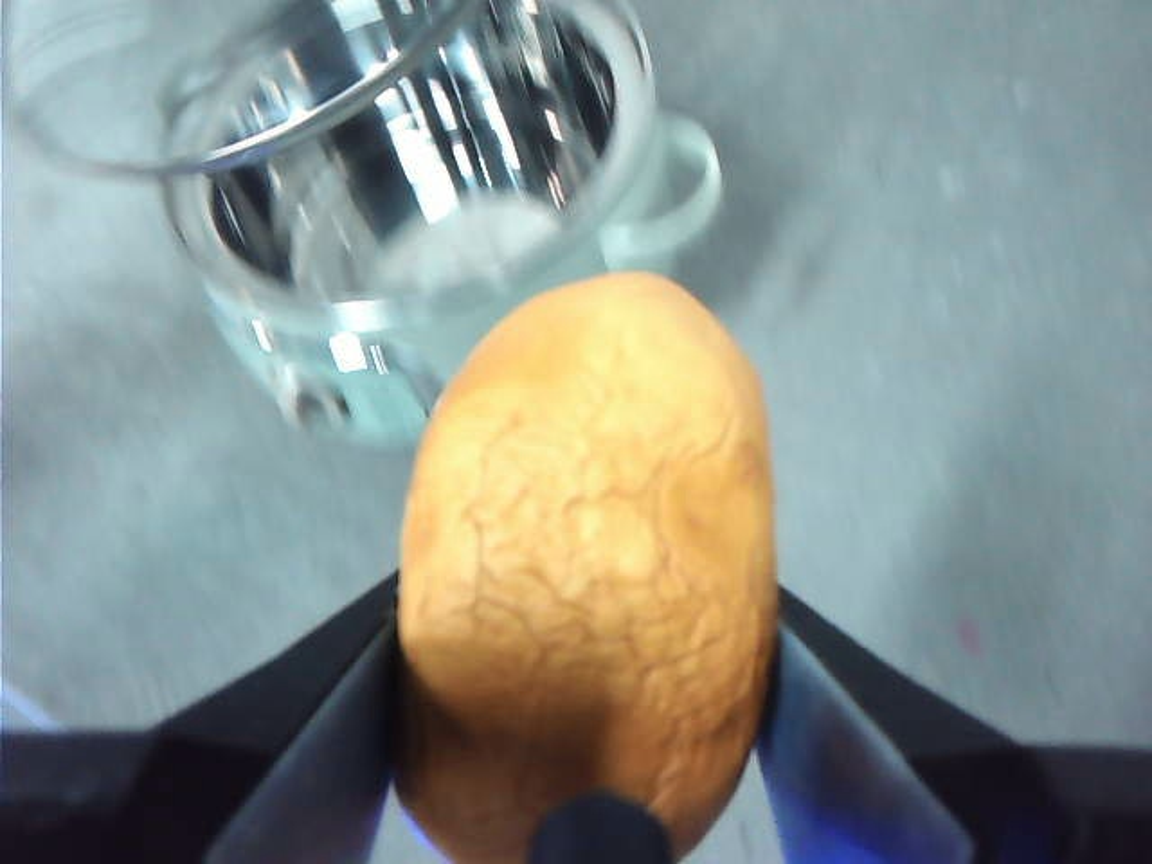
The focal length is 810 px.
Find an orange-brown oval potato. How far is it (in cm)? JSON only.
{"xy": [589, 553], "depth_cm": 8.8}
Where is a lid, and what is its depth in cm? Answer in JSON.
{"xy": [150, 63], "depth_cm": 66.0}
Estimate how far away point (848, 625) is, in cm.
37.7
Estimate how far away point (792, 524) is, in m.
0.404
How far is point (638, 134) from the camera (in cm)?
36.1
